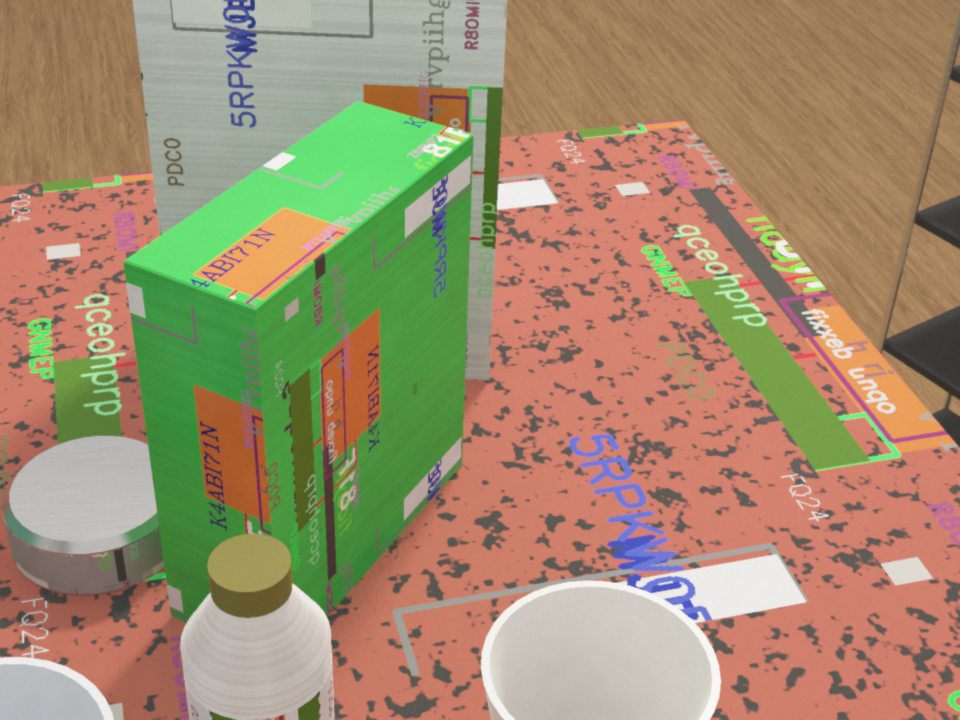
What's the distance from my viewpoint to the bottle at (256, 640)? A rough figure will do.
approx. 51 centimeters
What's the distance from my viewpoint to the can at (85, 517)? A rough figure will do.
approx. 67 centimeters
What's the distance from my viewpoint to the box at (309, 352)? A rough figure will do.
approx. 57 centimeters
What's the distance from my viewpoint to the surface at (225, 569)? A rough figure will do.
approx. 51 centimeters
